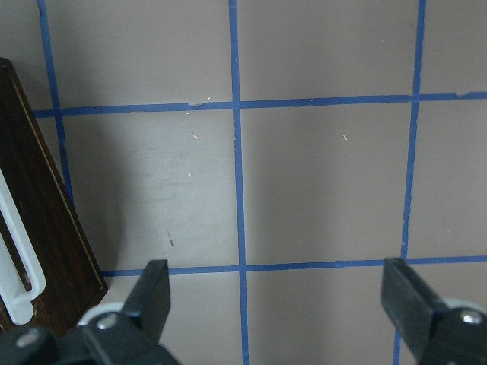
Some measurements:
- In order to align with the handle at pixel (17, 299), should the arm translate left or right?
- That's left.
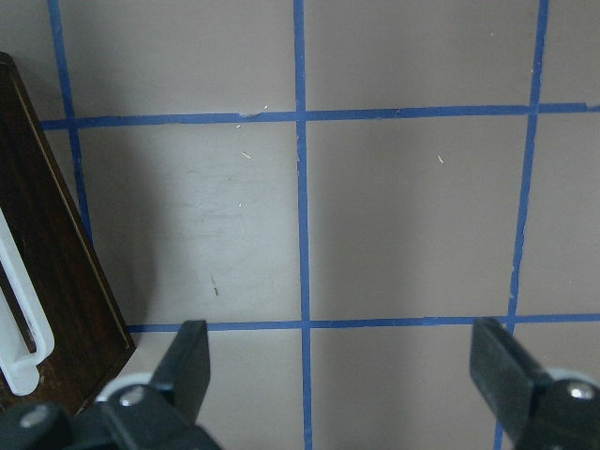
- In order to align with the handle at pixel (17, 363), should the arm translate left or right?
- That's left.
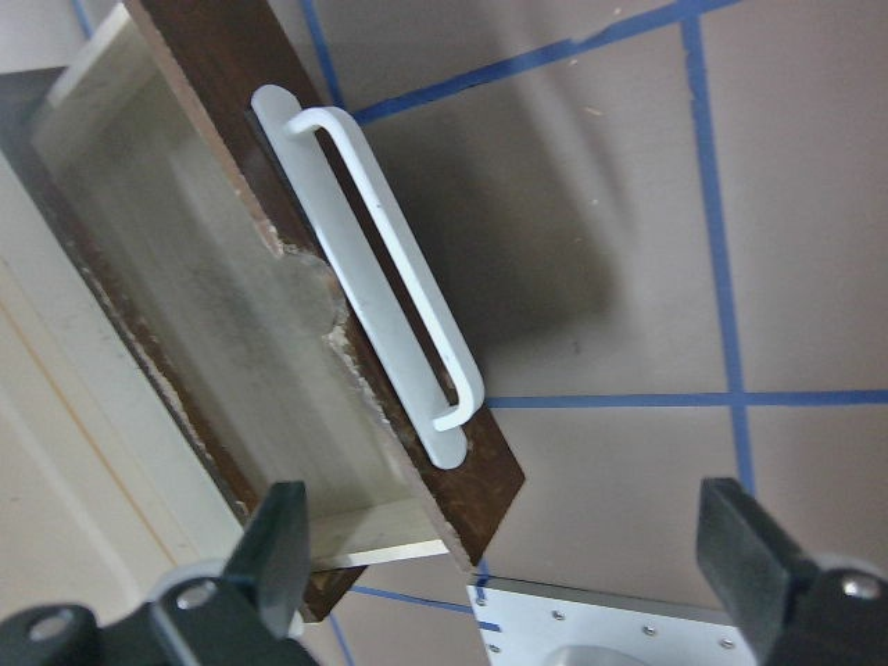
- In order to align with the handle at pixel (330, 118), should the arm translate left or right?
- That's left.
